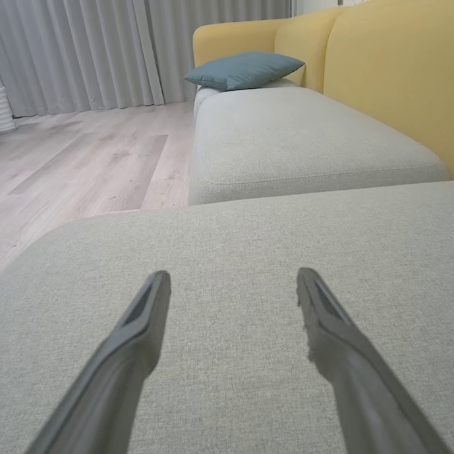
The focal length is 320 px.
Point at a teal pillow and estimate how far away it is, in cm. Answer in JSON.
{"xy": [248, 70], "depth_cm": 157.4}
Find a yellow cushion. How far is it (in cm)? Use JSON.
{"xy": [303, 31], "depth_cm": 172.5}
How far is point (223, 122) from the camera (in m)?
0.98
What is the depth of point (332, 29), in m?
1.40
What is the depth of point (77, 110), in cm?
351.8
